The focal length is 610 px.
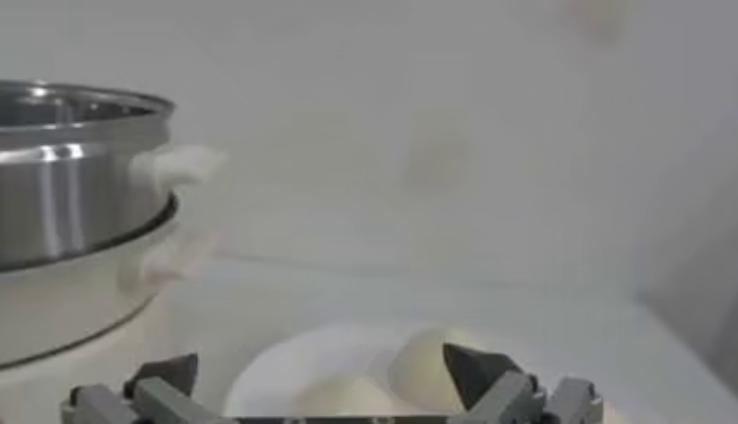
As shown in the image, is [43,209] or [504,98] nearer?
[43,209]

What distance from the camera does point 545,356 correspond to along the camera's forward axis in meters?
0.581

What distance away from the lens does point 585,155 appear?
2.342 ft

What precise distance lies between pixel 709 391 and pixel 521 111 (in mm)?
327

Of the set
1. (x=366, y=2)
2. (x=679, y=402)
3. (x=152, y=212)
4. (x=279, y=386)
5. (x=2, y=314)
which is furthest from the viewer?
(x=366, y=2)

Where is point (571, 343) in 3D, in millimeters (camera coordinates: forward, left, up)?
(616, -194, -129)

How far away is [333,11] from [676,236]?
46.8cm

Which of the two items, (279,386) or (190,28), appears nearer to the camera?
(279,386)

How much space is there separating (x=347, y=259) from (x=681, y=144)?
1.287 feet

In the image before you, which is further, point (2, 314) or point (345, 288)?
point (345, 288)

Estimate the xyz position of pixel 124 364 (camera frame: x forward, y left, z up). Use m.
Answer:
(0.367, 0.155, -0.096)

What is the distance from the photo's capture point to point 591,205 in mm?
729

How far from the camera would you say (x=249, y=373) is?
0.446 meters

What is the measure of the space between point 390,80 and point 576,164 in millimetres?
231

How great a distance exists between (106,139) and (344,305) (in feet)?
1.195

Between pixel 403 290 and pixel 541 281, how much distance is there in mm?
175

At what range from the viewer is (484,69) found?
0.687 meters

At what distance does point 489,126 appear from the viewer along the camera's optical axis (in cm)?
70.3

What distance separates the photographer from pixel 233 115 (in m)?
0.706

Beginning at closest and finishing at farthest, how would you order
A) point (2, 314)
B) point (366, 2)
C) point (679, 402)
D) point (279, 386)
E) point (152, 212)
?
1. point (2, 314)
2. point (152, 212)
3. point (279, 386)
4. point (679, 402)
5. point (366, 2)

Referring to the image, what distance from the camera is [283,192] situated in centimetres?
72.4

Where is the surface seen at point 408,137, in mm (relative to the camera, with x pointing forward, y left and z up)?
(706, -43, 85)

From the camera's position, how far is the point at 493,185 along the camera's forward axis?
2.366 feet
